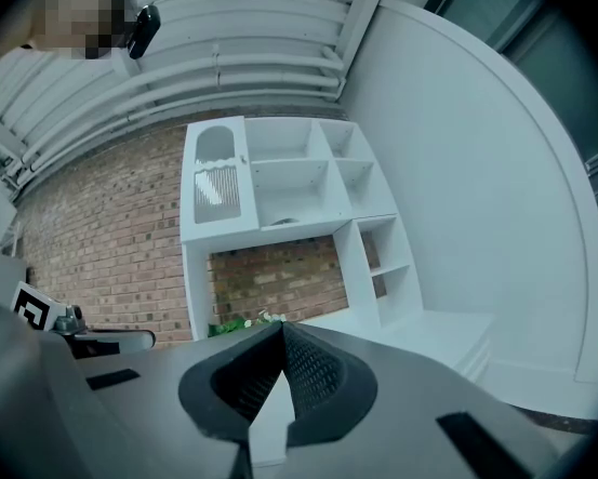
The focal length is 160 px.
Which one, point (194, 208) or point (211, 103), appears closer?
point (194, 208)

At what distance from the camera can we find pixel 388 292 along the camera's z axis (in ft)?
2.853

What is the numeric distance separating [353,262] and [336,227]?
18.4 cm

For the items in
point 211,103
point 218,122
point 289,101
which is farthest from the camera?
point 289,101

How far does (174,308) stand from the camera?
691 millimetres

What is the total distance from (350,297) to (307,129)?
99.4 centimetres

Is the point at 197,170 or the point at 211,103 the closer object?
the point at 197,170

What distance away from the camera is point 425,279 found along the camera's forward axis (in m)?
0.900

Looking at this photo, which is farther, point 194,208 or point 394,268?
point 394,268

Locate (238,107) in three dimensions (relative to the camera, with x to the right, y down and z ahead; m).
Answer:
(-0.505, -1.163, 1.156)

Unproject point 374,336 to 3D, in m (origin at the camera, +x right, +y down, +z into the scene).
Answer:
(0.315, 0.392, 0.579)

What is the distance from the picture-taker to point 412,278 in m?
0.717

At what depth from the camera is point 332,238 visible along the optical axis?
0.996m

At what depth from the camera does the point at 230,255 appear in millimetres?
835

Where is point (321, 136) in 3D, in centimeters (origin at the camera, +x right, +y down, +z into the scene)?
(13.0, -55.8, 81.2)

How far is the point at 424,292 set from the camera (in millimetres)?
904

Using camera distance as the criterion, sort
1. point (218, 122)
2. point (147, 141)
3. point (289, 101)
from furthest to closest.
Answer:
point (289, 101)
point (147, 141)
point (218, 122)

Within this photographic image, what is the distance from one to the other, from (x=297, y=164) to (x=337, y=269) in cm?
62.0

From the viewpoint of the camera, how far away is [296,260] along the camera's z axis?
91.2 cm

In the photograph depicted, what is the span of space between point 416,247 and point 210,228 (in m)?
1.167

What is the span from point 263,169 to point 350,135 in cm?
66.6

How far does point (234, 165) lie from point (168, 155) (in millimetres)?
772

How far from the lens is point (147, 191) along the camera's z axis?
804 mm
